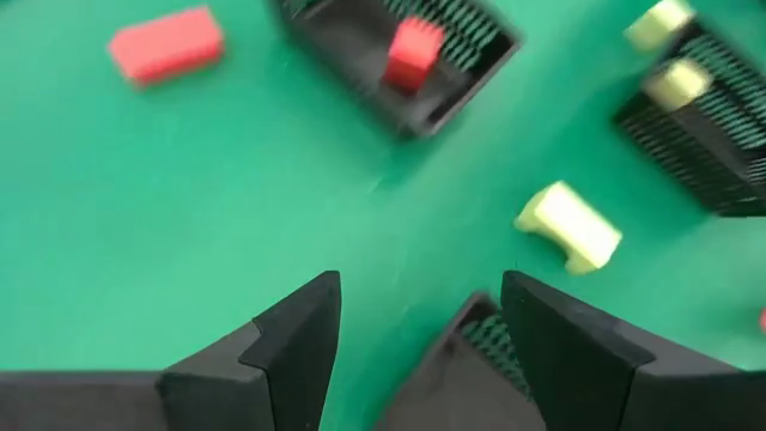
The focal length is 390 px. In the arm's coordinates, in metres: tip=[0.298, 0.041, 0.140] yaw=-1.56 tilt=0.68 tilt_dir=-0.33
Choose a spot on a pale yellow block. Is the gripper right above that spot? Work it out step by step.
Pale yellow block: at (676, 82)
Where the gripper would land: (338, 315)
Error right in the image ≈ 0.284 m
Error up in the image ≈ 0.198 m
Image right, in the arm's axes = (cos(yaw), sin(yaw)) = (cos(-1.56), sin(-1.56)) = (0.011, -1.000)
Image up, in the arm's axes = (-sin(yaw), cos(yaw)) = (1.000, 0.011)
Move = error right * image right + error up * image up = 0.284 * (0.011, -1.000) + 0.198 * (1.000, 0.011) = (0.201, -0.282) m
New position = tip + move = (0.298, 0.041) + (0.201, -0.282) = (0.499, -0.241) m
Length of the move = sqrt(0.201^2 + (-0.282)^2) = 0.346 m
Lined up (within 0.02 m)? 0.346 >= 0.02, so no
